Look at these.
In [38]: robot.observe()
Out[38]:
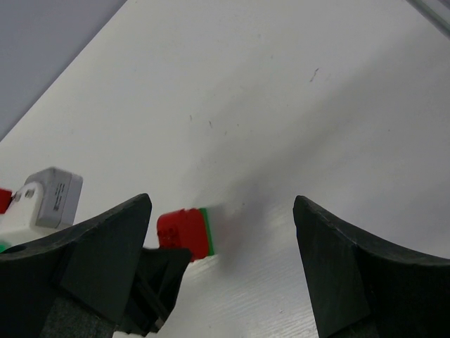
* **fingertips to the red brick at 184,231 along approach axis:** 0.064 metres.
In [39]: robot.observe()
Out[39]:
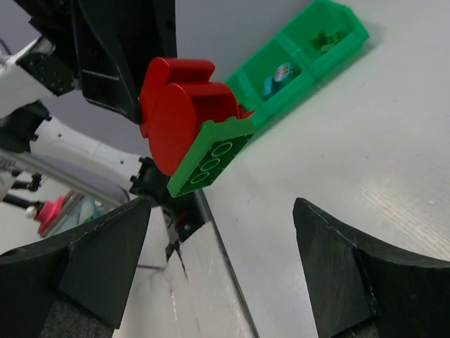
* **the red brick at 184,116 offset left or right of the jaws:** 0.019 metres to the left.
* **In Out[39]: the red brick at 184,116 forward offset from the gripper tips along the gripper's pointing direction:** 0.032 metres.
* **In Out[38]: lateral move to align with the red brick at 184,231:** 0.048 metres to the left.
